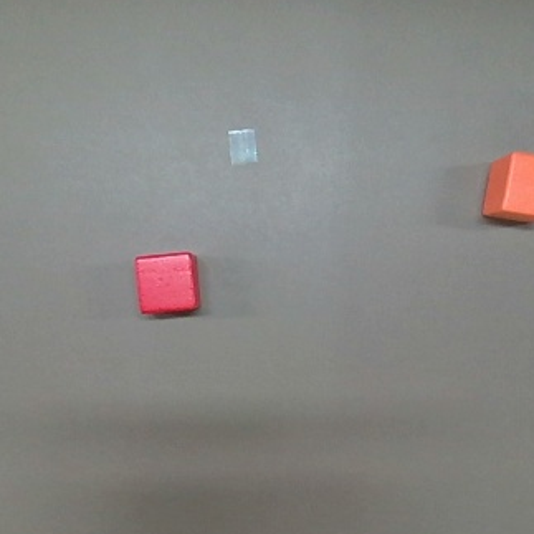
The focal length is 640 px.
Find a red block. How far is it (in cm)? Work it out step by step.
Position in the image: (167, 276)
Edges: (138, 286), (197, 281)
Span in pixels = sqrt((197 - 138)^2 + (286 - 281)^2) = 59 px
Physical span ≈ 5.1 cm
Depth = focal length * physical span / span in pixels = 640 * 5.1 / 59 = 55.3 cm
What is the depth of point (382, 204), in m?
0.58
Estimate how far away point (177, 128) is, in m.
0.57
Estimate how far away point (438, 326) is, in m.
0.59
